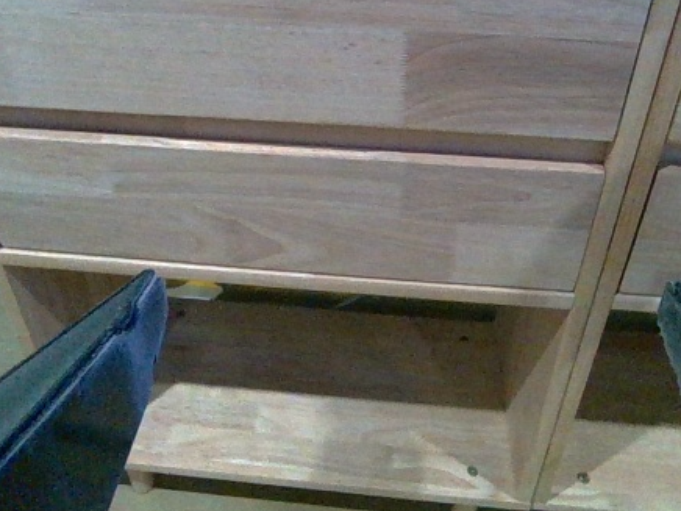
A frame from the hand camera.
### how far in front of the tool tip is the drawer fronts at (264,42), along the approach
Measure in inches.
14.3 in.

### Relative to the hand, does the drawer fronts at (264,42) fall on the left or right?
Left.

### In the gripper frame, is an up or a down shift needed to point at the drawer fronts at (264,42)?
Down.

